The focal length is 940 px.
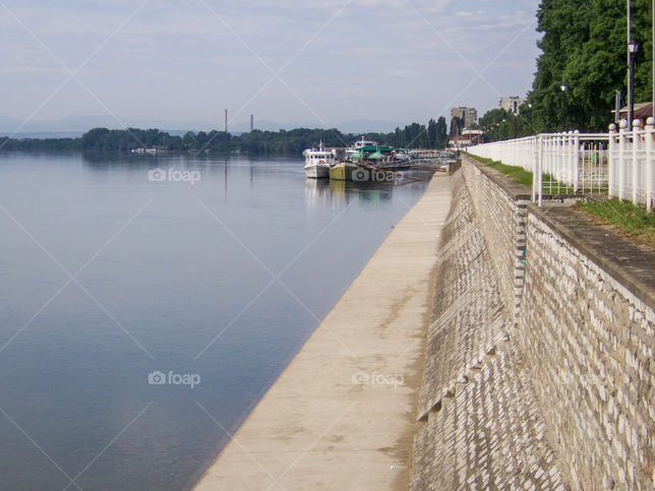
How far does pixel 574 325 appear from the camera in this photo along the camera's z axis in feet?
29.7

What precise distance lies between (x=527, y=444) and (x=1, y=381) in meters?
14.8

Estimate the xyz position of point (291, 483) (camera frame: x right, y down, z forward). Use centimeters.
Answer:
(-52, 344, 1361)

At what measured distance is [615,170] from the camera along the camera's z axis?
15296 mm

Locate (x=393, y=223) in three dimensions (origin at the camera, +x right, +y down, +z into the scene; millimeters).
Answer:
(4224, -1437, 60134)

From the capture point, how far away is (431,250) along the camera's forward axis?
39692mm

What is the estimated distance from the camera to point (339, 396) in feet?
58.3

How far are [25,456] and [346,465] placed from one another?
6.45 meters

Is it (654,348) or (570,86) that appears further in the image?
(570,86)

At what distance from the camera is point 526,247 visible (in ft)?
47.4

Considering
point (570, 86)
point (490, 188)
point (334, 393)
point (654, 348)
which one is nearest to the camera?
point (654, 348)

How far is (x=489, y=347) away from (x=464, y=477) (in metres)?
4.26

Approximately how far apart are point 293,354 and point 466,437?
11.2 metres

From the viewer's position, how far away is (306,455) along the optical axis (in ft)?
48.0

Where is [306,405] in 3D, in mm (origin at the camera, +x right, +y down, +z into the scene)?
(-380, 2936, 17280)

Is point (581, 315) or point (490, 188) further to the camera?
point (490, 188)

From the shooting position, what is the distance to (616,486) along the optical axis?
259 inches

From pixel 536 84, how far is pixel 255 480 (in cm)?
7000

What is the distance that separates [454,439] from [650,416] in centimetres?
759

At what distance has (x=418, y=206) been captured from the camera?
224ft

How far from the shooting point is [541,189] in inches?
572

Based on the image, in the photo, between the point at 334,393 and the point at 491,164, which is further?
the point at 491,164

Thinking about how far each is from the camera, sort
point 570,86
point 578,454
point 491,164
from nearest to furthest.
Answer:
point 578,454, point 491,164, point 570,86
